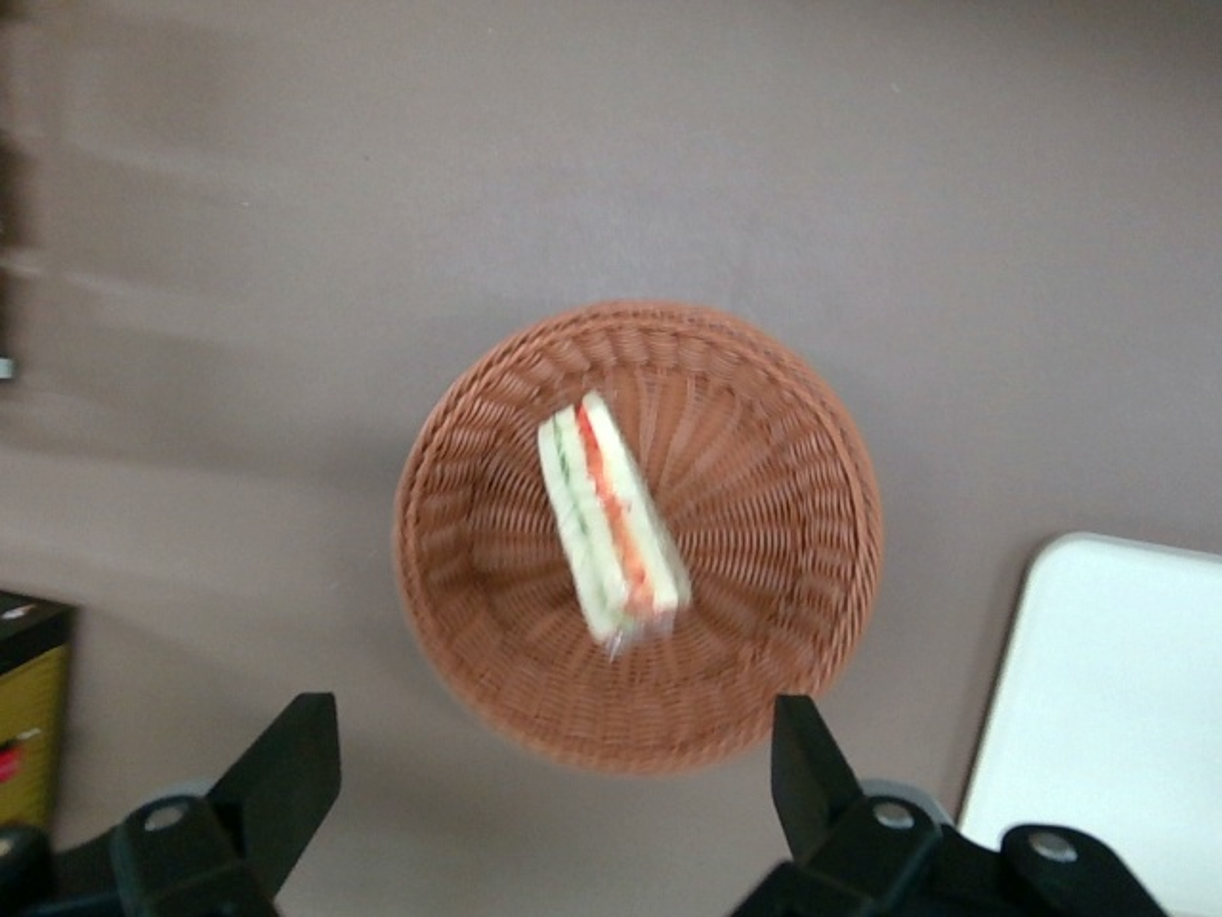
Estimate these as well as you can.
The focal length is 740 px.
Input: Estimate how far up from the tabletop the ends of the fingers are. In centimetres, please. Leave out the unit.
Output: 33.1
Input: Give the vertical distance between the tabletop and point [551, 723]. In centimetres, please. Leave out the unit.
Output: 4.4
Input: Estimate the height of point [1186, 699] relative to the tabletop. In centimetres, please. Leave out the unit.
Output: 0.0
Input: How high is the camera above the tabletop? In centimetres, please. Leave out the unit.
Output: 48.4
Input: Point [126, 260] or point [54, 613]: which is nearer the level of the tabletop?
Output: point [126, 260]
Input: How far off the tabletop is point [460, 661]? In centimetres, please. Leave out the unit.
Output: 4.7
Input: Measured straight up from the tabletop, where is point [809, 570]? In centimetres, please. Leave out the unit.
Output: 2.1
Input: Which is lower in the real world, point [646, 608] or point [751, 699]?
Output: point [751, 699]
